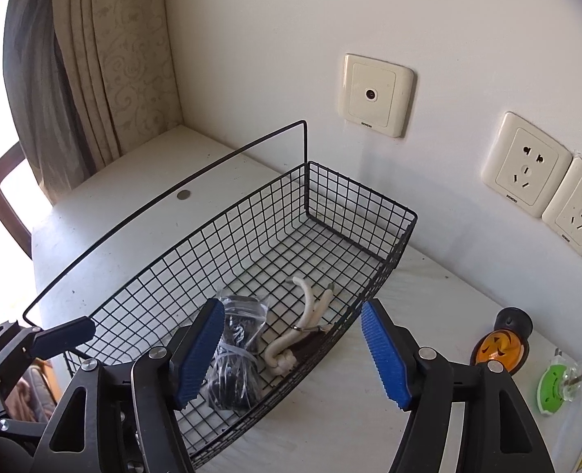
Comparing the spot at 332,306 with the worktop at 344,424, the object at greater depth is the spot at 332,306.
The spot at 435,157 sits 0.23 metres from the camera.
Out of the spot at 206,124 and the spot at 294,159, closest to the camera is the spot at 294,159.
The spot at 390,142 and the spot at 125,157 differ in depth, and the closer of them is the spot at 390,142.
